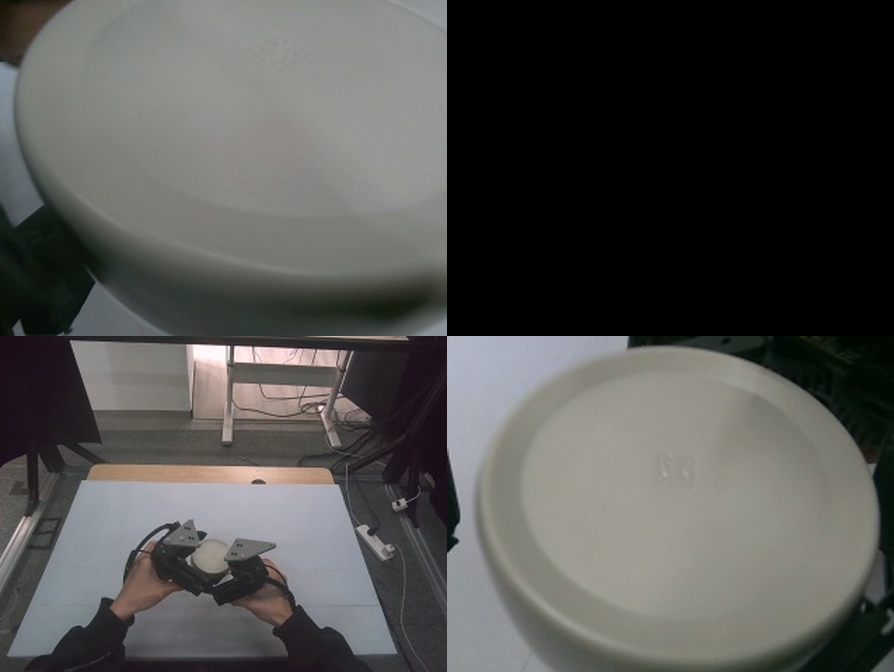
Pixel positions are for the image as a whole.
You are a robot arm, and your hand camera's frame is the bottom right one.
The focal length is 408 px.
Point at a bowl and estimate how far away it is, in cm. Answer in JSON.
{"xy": [678, 511], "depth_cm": 7.7}
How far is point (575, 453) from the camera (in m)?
0.083
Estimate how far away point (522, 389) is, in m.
0.332
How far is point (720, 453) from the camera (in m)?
0.083
